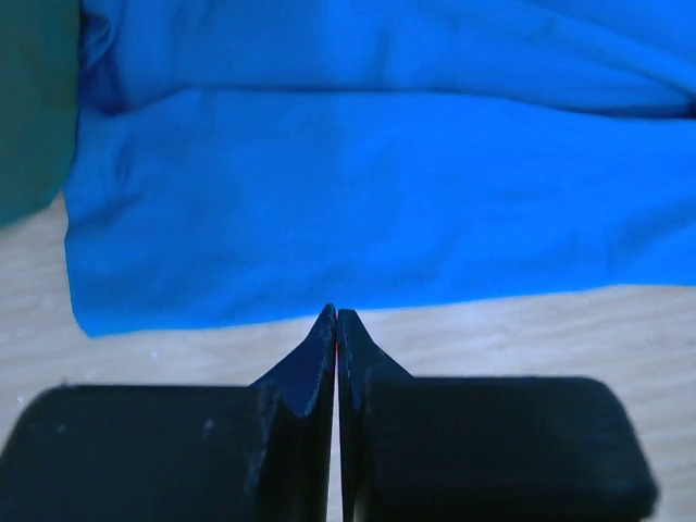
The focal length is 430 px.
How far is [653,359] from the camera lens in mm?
295

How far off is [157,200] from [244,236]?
0.155 feet

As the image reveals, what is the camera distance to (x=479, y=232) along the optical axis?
24.8cm

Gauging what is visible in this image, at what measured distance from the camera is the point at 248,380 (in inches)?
10.24

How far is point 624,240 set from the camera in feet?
0.854

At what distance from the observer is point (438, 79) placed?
0.220 metres

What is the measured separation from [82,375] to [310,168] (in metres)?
0.179

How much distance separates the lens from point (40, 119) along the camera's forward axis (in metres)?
0.174

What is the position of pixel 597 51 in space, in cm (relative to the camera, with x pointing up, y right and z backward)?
(11.3, 13.2, -22.5)

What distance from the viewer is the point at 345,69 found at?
0.213 meters

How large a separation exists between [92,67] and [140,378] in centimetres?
16.9

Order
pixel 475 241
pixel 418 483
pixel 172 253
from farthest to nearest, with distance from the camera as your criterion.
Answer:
pixel 475 241 → pixel 172 253 → pixel 418 483

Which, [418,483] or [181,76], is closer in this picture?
[418,483]

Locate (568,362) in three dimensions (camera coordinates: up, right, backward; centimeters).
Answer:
(-6.7, 14.8, -28.7)

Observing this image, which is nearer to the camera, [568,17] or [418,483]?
[418,483]

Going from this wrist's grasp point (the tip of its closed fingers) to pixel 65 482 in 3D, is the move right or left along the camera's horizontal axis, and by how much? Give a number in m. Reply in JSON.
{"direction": "left", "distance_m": 0.016}

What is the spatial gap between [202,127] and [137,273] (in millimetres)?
86

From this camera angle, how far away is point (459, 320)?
26.6 centimetres

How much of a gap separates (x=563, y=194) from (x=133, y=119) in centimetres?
23.6

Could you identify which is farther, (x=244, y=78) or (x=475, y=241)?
(x=475, y=241)

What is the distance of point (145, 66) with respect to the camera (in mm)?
201

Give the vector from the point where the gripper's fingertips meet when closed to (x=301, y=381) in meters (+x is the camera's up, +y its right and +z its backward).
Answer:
(-0.005, -0.006, 0.065)

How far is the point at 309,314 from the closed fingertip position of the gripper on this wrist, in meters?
0.101

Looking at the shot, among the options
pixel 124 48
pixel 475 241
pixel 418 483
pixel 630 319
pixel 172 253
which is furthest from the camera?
pixel 630 319

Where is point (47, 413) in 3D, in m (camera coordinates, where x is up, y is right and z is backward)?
(-0.012, -0.023, -0.033)

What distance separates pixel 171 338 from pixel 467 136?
0.660ft

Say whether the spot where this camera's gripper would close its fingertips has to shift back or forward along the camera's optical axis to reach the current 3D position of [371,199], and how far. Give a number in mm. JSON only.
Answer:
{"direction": "forward", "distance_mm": 85}
